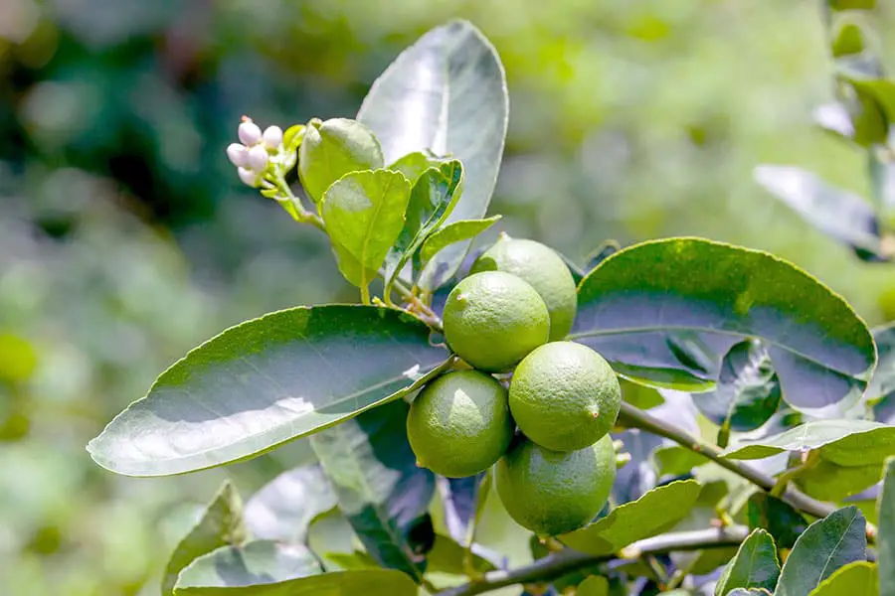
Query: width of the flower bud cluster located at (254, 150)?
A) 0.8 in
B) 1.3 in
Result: A
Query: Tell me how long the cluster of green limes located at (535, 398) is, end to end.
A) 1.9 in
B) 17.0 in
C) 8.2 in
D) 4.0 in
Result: D
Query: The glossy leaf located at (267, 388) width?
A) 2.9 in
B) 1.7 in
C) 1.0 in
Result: B
